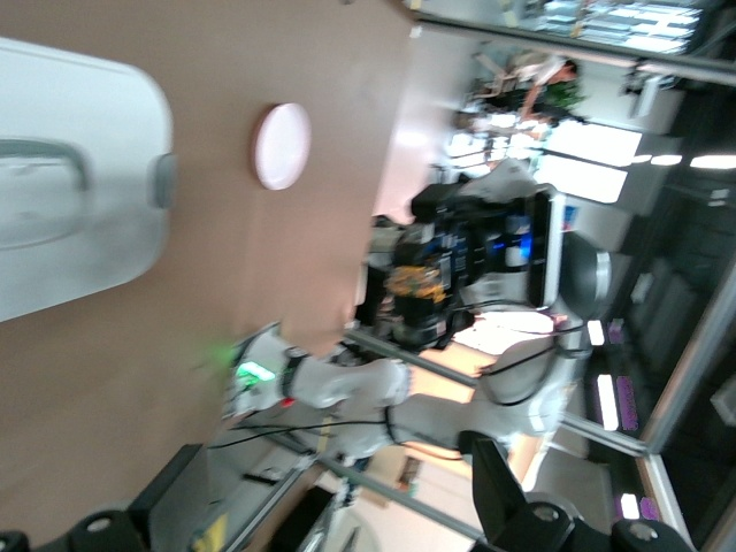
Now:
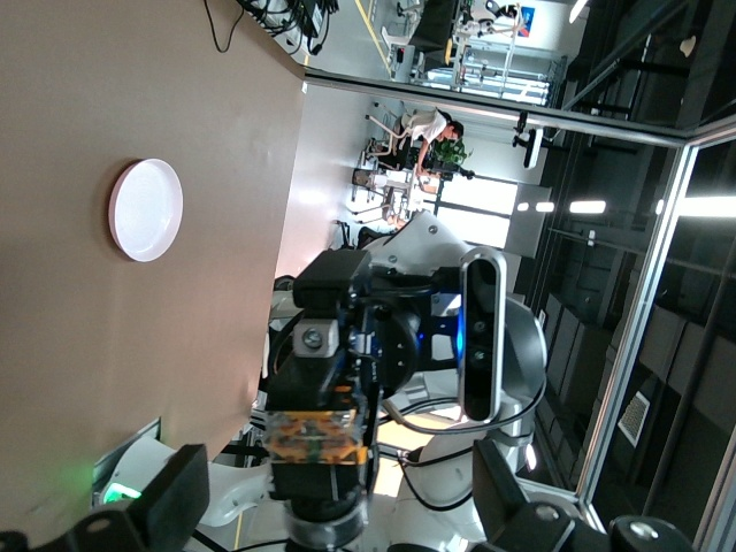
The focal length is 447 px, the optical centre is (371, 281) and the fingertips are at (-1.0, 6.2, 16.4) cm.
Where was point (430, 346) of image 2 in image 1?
[504, 255]
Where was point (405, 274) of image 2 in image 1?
[490, 202]
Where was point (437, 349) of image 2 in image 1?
[509, 258]
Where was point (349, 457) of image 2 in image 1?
[428, 295]
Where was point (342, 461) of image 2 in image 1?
[425, 297]
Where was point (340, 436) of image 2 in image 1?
[425, 283]
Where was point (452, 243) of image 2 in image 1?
[527, 180]
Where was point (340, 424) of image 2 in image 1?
[426, 276]
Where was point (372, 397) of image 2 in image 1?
[454, 279]
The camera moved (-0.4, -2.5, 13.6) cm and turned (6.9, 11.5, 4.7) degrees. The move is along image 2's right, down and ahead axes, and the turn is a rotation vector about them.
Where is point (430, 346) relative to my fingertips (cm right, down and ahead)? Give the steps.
Match in image 1: (504, 255)
Lens distortion: small
With the camera's turn undone = (504, 255) rotated by (-6.9, -11.5, -4.7) degrees = (410, 302)
Disparity in y = 302 - 346 = -44 px
Pixels from centre = 302 - 281 = 21 px
Depth = (focal length × move down - pixels from centre × move ahead) / disparity = (447 × (-2.5) - 21 × 13.6) / (-44) = (-1117.5 - 285.6) / (-44) = -1403.1 / (-44) = 31.9 cm
Right of the camera = (x - centre x) × depth / focal length = (430 - 371) × 31.9 / 447 = 4.2 cm
Down from the camera = (y - centre y) × depth / focal length = (346 - 281) × 31.9 / 447 = 4.6 cm
From the fingertips = (right, down, depth) - fingertips = (4.2, 4.6, 31.9) - (-1.0, 6.2, 16.4) = (5.2, -1.6, 15.5) cm
Between the fingers? no
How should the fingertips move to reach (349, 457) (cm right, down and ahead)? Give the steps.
Match in image 1: (428, 295)
Lens distortion: small
With the camera's turn undone = (428, 295) rotated by (-6.9, -11.5, -4.7) degrees = (341, 348)
Disparity in y = 348 - 457 = -109 px
Pixels from centre = 348 - 281 = 67 px
Depth = (focal length × move down - pixels from centre × move ahead) / disparity = (447 × (-2.5) - 67 × 13.6) / (-109) = (-1117.5 - 911.2) / (-109) = -2028.7 / (-109) = 18.6 cm
Right of the camera = (x - centre x) × depth / focal length = (349 - 371) × 18.6 / 447 = -0.9 cm
Down from the camera = (y - centre y) × depth / focal length = (457 - 281) × 18.6 / 447 = 7.3 cm
From the fingertips = (right, down, depth) - fingertips = (-0.9, 7.3, 18.6) - (-1.0, 6.2, 16.4) = (0.1, 1.1, 2.2) cm
Between the fingers? no
